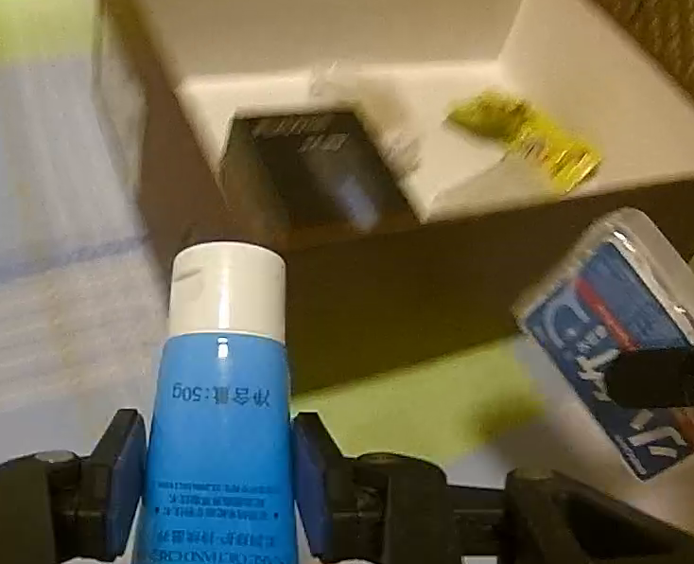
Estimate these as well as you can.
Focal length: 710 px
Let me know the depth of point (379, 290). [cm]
27.5cm
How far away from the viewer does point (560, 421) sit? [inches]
14.3in
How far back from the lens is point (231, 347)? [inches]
5.7in
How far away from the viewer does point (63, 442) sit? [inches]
11.0in
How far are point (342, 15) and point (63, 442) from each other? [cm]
33.3cm
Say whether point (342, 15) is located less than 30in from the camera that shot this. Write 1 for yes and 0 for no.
1
